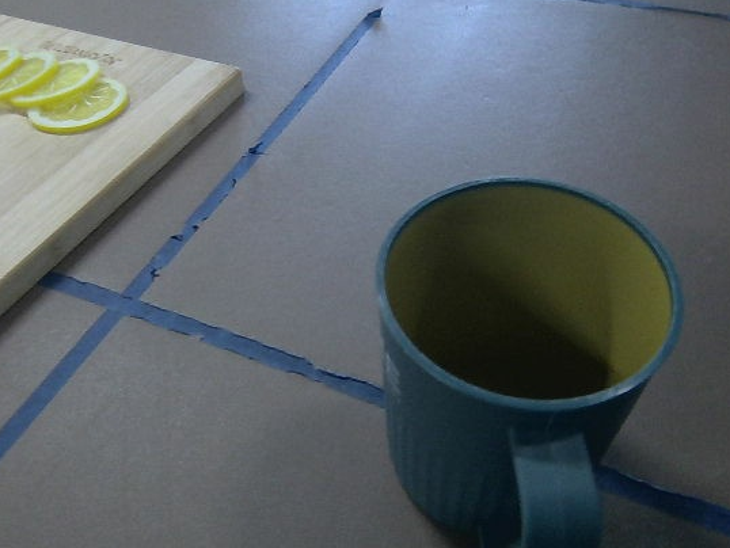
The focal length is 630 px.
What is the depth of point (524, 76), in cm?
41.7
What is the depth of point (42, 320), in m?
0.295
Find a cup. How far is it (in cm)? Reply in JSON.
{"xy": [531, 297], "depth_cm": 22.5}
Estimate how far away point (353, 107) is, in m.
0.402
